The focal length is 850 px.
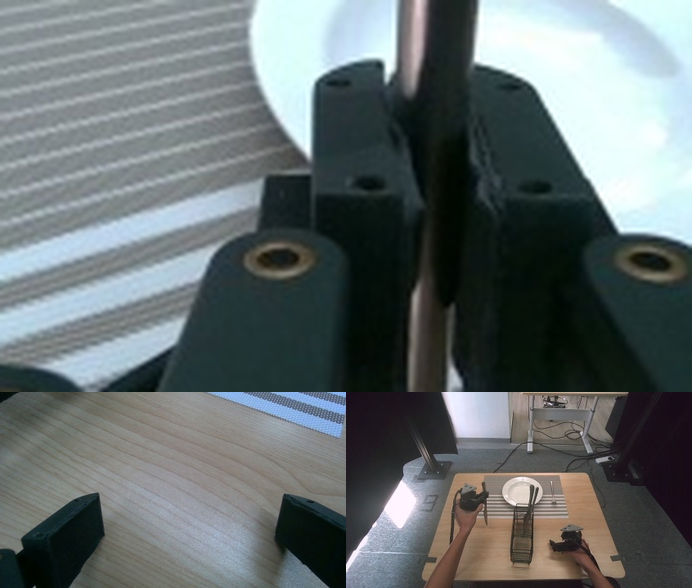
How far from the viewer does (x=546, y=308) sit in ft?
0.27

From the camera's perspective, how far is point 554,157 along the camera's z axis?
8.6 cm

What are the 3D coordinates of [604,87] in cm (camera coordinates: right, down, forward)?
(11.2, -4.7, 36.2)

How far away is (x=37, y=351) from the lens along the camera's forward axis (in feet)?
0.85

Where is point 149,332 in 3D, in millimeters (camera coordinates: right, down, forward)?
(-61, 42, 268)

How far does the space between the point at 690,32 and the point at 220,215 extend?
0.710 ft

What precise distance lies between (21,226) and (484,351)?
0.777ft

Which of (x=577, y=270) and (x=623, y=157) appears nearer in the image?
(x=577, y=270)

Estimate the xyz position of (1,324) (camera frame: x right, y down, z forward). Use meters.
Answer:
(-0.106, 0.039, 0.264)

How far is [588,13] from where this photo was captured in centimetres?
37.7

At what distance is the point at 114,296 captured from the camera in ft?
0.90

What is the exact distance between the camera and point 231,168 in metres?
0.32

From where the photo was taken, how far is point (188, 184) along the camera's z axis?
1.015 ft

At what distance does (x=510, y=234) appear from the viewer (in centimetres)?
8.0

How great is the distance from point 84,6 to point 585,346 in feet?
1.11

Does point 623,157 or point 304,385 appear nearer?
point 304,385

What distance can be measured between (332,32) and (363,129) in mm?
254

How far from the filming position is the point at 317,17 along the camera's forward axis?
1.101 feet

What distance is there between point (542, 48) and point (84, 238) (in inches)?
8.38
